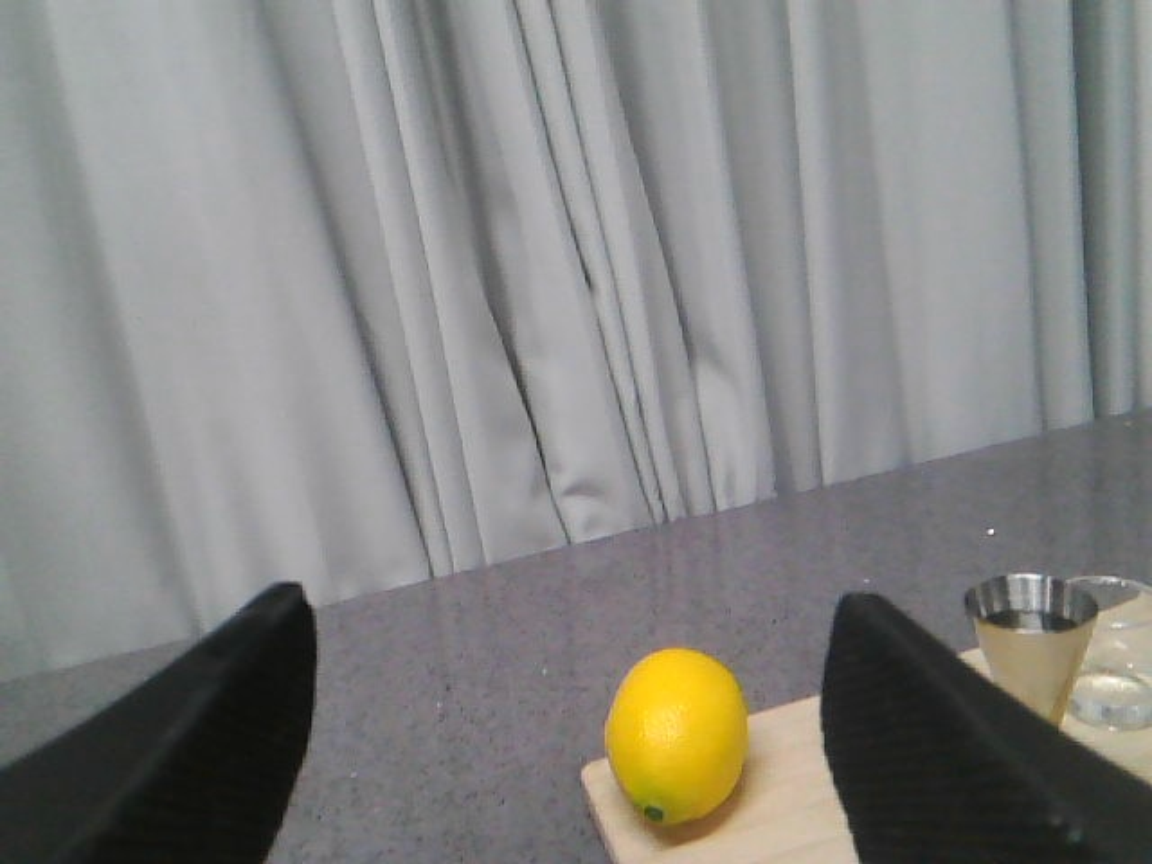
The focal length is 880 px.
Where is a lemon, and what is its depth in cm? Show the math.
Pixel: (677, 715)
Opposite edges: (605, 736), (746, 736)
Apparent span = 746 - 605 = 141 px
Real span ≈ 6.4 cm
Distance from the camera = focal length × real span / apparent span = 880 × 6.4 / 141 = 39.9 cm
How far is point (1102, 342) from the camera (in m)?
0.912
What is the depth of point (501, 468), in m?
0.764
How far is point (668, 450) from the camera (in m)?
0.798
